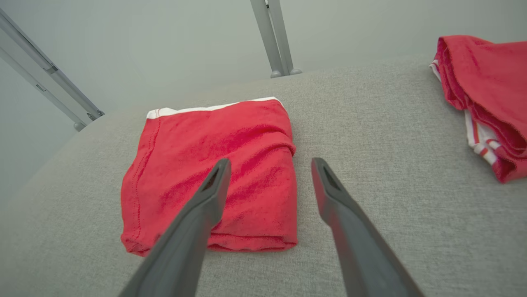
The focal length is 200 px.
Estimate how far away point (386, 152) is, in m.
0.20
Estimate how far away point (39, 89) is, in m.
0.86
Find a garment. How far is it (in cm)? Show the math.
Location: (240, 132)
Edge pixels: (123, 180), (294, 173)
Size in pixels = √((294 - 123)² + (180 - 173)²) = 171 px
Physical size ≈ 16.5 cm
Depth = focal length · physical size / size in pixels = 200 · 16.5 / 171 = 19.3 cm
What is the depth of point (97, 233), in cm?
24.3
